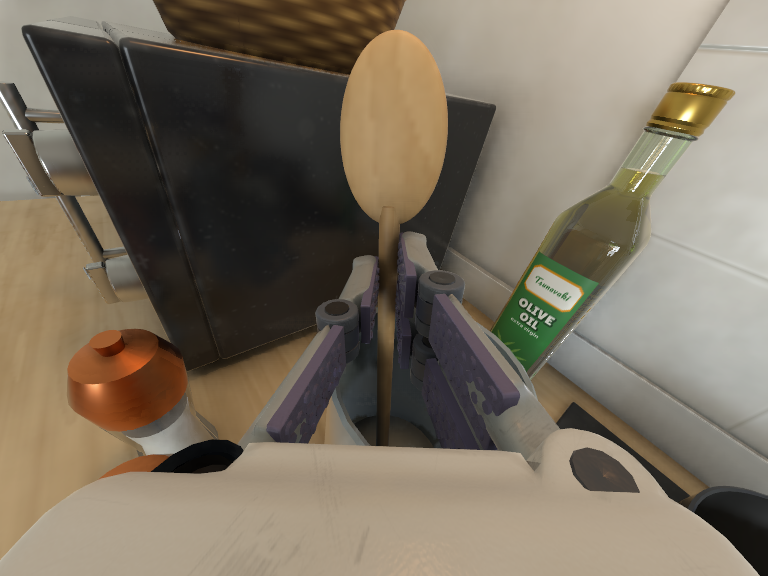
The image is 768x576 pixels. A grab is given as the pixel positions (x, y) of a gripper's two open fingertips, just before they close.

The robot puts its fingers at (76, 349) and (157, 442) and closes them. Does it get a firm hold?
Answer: Yes

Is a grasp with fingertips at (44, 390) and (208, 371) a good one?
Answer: Yes

